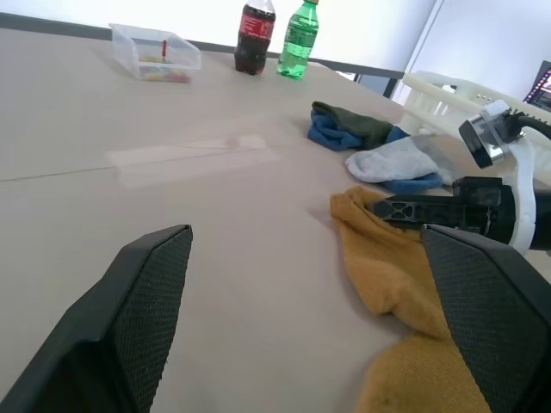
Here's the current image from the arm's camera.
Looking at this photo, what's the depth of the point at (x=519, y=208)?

0.224 m.

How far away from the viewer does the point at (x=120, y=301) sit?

0.062 m.

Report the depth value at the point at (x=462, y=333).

0.080 m.

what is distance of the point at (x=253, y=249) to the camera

0.235 m.

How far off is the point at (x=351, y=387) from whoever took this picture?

0.169 m.

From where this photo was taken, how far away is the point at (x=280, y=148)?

0.391 m.

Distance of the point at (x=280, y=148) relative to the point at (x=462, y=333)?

0.329 m.

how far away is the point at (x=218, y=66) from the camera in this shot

0.618 m.

